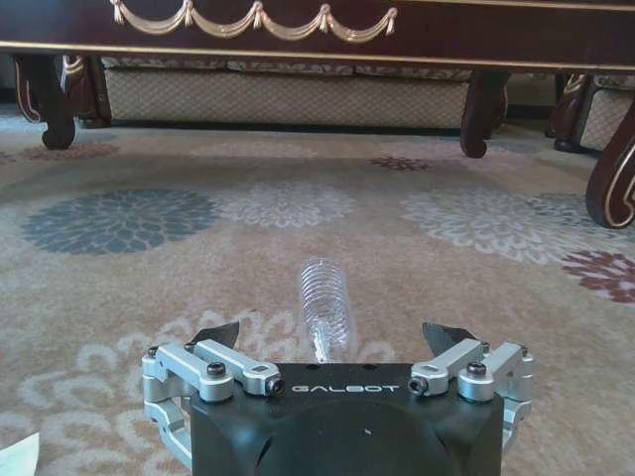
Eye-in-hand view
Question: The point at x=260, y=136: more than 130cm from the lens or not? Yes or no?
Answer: yes

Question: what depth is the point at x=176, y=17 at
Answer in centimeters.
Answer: 61.2

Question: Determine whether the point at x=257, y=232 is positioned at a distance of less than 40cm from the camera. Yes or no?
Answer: no

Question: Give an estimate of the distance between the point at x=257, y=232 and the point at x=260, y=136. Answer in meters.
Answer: 1.078

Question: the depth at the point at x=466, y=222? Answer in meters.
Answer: 0.824

